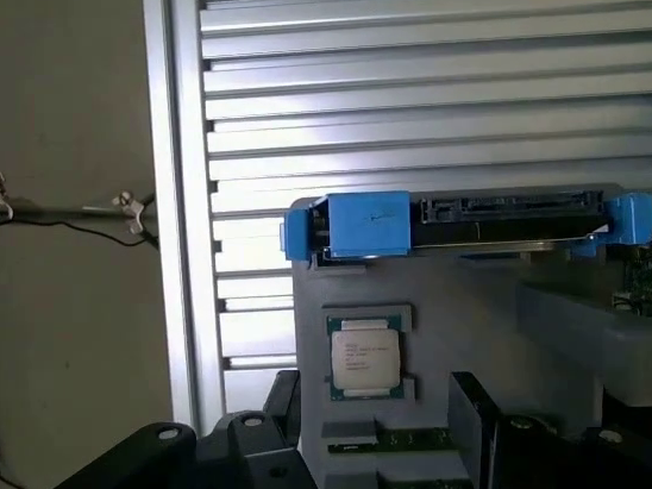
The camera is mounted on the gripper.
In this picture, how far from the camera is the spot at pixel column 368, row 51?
30.6 centimeters

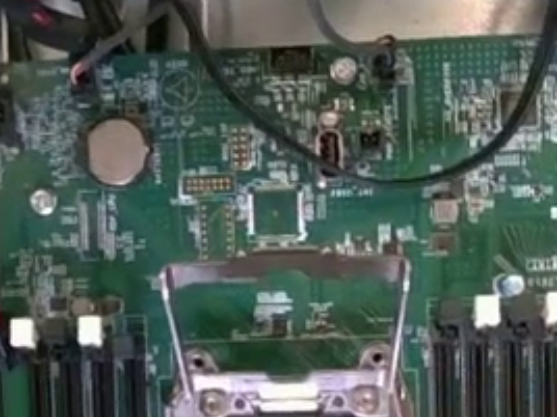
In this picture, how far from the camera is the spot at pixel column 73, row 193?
25.6 centimeters

